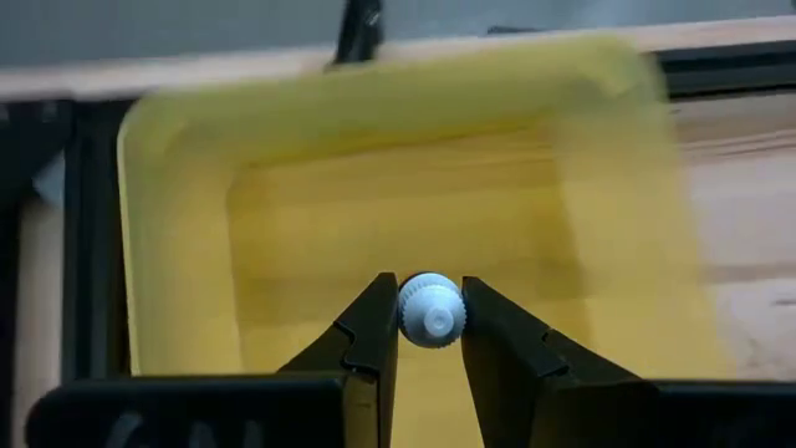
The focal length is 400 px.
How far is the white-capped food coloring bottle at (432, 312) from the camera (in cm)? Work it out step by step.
Actual size ≈ 1.8 cm
Edge pixels: (432, 273), (432, 347)
Apparent size = 347 − 273 = 74 px
Depth = focal length × actual size ÷ apparent size = 400 × 1.8 ÷ 74 = 9.7 cm
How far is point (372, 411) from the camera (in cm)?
6.2
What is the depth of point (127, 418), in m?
0.036
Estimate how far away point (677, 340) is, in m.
0.191
